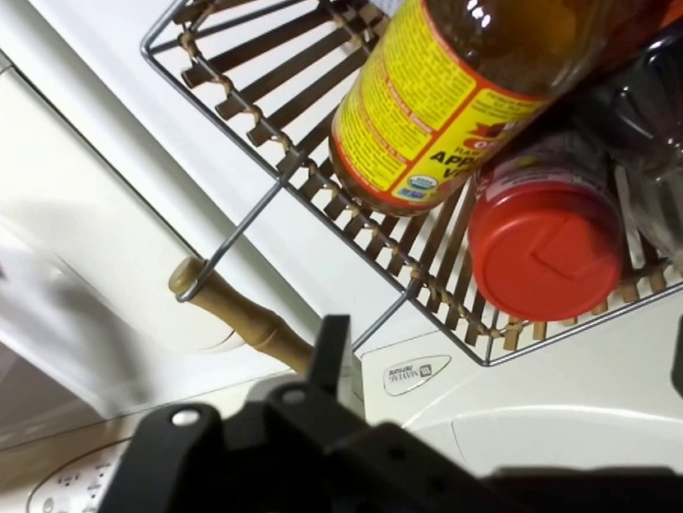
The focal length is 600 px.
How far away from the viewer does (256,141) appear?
0.958 feet

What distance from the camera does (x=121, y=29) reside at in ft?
1.247

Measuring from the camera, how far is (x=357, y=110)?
0.261 m

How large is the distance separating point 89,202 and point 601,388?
0.394 m

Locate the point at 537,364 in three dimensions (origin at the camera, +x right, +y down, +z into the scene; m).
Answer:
(0.145, 0.080, 0.434)

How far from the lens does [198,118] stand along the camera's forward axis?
408 millimetres

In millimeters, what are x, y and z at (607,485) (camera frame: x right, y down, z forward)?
(41, 36, 90)

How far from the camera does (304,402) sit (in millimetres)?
114

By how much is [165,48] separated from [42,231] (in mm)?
292

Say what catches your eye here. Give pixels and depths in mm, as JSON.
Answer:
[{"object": "red jar", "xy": [547, 249], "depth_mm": 232}, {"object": "basket", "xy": [271, 134], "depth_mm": 295}, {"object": "vinegar bottle", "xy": [432, 101], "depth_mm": 223}]

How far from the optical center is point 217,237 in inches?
18.60

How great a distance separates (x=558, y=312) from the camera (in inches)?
9.69

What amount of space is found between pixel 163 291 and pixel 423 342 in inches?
8.65

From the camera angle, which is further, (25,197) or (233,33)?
(25,197)

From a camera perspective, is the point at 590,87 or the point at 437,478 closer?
the point at 437,478

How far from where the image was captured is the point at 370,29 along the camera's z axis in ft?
1.054

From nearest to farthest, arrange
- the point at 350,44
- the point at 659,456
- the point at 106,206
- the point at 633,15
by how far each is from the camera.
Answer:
the point at 633,15, the point at 350,44, the point at 659,456, the point at 106,206

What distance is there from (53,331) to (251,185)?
0.293 m
